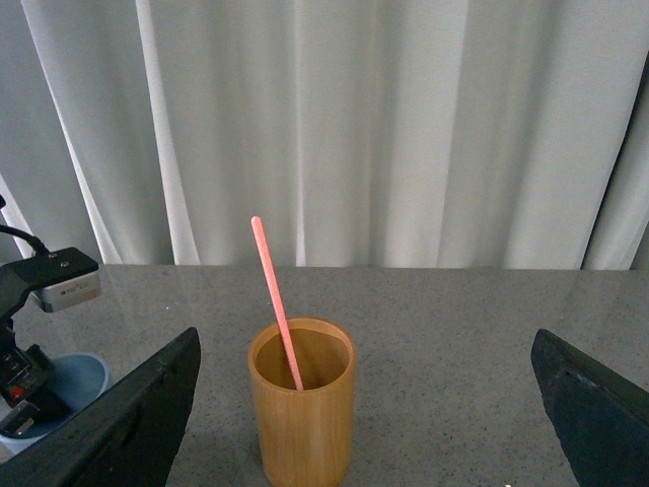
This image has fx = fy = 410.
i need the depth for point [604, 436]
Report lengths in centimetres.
Maybe 7.7 cm.
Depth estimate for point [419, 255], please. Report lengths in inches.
Its depth is about 25.3 in.
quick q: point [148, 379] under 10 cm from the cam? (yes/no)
yes
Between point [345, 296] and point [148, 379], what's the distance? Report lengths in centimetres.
Approximately 51.4 cm.
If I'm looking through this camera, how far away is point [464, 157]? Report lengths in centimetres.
Looks like 55.7 cm.
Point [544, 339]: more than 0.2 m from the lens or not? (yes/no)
no
